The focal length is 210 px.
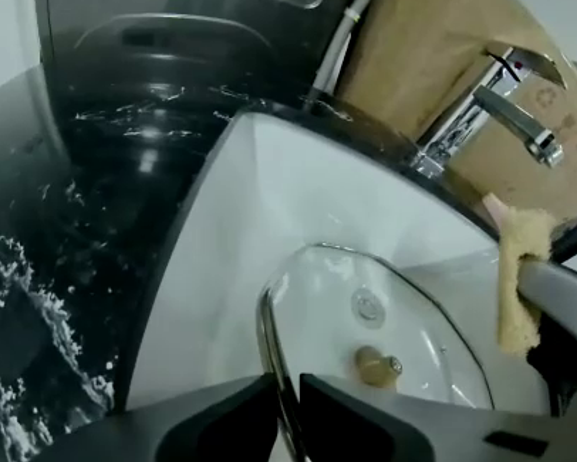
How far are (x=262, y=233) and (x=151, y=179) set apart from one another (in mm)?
142

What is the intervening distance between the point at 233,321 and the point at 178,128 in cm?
12.9

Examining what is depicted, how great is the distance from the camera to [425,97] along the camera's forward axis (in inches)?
9.68

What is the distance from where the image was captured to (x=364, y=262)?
0.31 meters

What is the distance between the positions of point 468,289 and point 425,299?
0.07 metres

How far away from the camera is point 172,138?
0.339ft

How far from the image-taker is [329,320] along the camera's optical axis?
22.8 cm

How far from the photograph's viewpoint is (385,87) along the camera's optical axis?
0.28 meters

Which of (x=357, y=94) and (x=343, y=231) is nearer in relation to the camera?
(x=343, y=231)

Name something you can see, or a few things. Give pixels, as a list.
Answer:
- glass (397,324)

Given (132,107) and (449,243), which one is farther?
(449,243)

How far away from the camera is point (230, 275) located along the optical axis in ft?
0.50

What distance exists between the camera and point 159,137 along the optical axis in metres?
0.10

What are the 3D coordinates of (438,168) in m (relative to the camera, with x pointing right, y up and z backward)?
(0.190, 0.086, -0.247)

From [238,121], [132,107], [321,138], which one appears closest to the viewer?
[132,107]

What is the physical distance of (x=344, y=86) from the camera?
15.04 inches

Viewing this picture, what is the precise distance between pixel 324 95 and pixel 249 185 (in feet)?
0.51

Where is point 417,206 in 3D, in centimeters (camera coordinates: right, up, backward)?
(15.6, 3.4, -24.5)
